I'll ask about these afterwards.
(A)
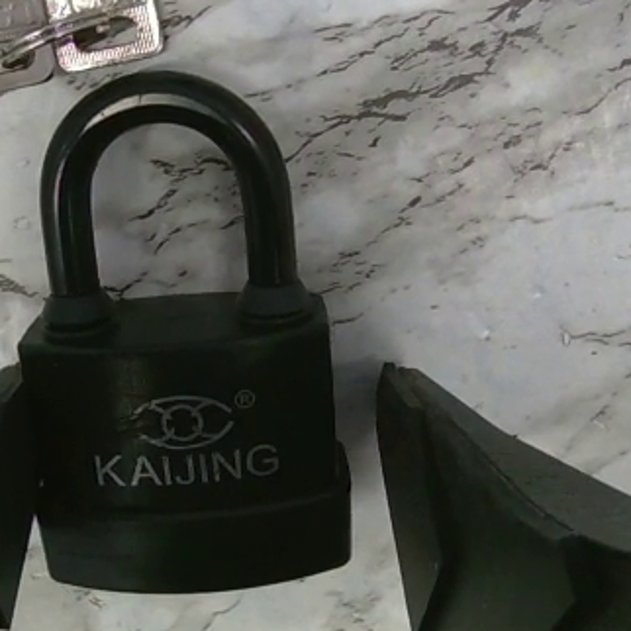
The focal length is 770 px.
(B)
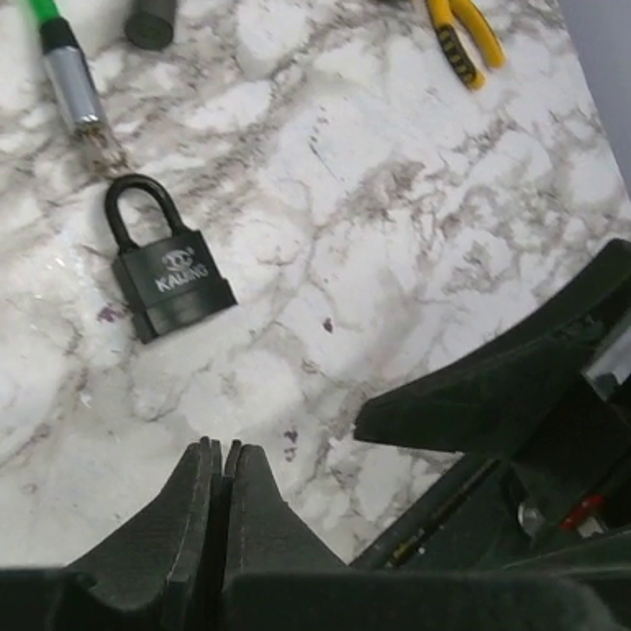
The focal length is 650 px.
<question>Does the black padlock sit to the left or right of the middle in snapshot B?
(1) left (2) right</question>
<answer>1</answer>
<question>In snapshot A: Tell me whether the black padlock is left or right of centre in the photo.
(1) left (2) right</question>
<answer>1</answer>
